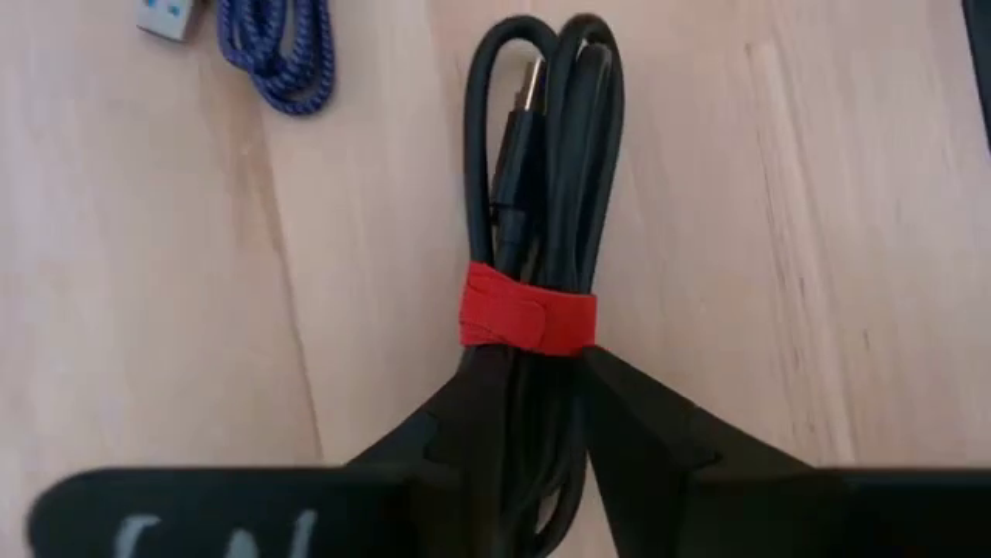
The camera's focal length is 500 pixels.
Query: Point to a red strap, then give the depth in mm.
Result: x=527, y=316, 106 millimetres
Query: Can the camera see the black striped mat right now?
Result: No.
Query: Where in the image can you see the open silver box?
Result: No open silver box in view.
